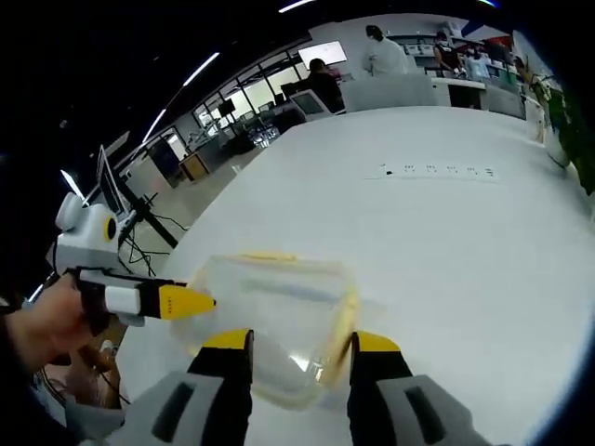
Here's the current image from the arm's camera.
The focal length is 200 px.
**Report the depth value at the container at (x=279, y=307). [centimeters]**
16.2 cm

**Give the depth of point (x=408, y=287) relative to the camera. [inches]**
6.8 in

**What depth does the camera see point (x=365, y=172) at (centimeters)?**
34.6 cm

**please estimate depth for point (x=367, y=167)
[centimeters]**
35.6 cm

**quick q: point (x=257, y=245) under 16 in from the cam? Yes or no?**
Yes

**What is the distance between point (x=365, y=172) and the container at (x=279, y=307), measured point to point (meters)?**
0.300 m

